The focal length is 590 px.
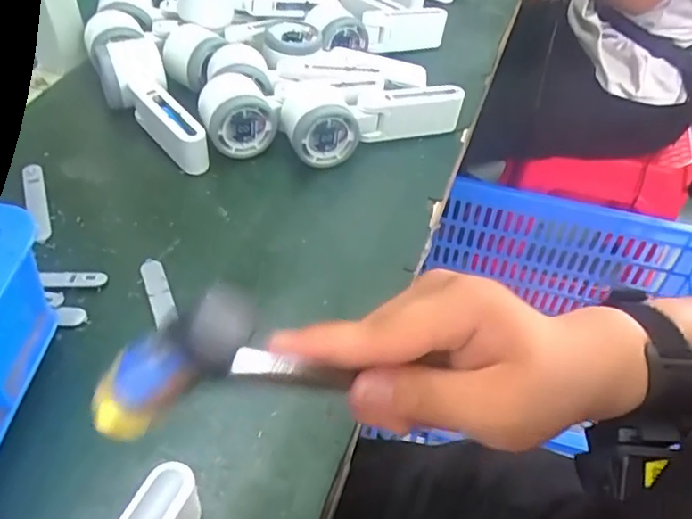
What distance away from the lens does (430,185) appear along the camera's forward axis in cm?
51.6

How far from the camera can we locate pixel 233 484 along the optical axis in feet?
1.077

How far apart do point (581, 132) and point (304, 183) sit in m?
0.697

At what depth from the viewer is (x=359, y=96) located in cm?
52.9

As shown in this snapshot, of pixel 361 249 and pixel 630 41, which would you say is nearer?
pixel 361 249

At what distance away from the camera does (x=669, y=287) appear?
42.23 inches

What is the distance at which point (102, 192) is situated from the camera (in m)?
0.488

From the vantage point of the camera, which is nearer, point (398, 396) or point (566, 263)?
point (398, 396)

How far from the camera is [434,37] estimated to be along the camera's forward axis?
26.94 inches

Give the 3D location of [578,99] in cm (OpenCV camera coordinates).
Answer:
(37.1, -25.6, 94.5)

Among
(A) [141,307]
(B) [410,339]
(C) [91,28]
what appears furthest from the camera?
(C) [91,28]

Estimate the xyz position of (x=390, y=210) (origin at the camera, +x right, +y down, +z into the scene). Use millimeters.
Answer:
(37, -41, 495)

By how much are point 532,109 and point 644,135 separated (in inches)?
8.34

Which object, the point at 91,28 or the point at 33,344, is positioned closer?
the point at 33,344

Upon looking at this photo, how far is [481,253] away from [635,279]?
282mm

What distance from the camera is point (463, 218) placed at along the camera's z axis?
110.0 centimetres

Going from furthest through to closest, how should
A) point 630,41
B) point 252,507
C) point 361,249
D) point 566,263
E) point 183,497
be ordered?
point 566,263 > point 630,41 > point 361,249 > point 252,507 > point 183,497

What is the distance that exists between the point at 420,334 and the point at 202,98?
0.340 meters

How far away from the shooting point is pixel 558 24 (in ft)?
3.079

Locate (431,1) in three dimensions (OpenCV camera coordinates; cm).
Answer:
(11.3, -34.3, 78.7)

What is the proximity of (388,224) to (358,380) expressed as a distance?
24.8 centimetres

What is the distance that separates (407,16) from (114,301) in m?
0.453

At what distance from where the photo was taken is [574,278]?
1.139m
